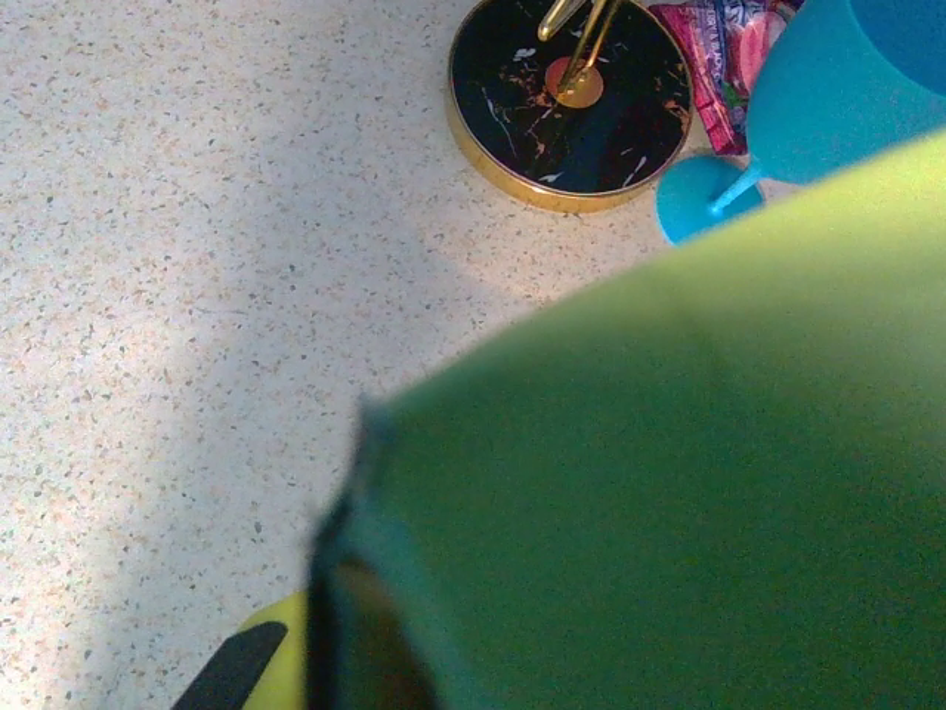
Q1. How should the TCP move vertically in its camera image, up or down, to point straight at the pink packet near <717, 59>?
A1. up

Q2. Measured only along the gripper's pointing direction, how far away from the fingertips is the pink packet near <717, 59>?
A2. about 0.340 m

Q3. Please give the three-axis offset from the jaws to the blue goblet near <828, 104>.
A3. right: 0.134 m, up: 0.059 m and forward: 0.177 m

Q4. Sideways distance, fingertips to the pink packet near <717, 59>?
A4. right: 0.147 m

